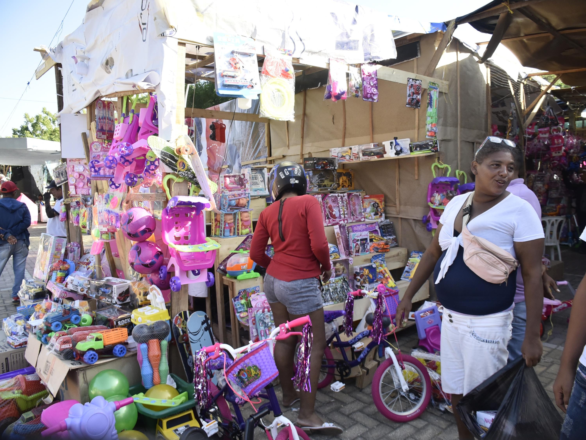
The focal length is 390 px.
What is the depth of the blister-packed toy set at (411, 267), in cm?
515.2
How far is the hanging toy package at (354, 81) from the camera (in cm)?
432.4
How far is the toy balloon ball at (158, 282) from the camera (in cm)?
357.6
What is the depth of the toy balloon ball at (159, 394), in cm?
293.9
